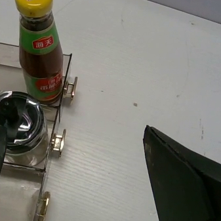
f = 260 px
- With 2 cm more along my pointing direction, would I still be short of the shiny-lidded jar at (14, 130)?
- yes
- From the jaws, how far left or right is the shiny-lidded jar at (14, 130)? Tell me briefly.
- Looks like 6.4 cm to the left.
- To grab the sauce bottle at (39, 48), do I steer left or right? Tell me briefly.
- Left.
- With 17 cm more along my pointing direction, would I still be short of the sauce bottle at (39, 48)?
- no
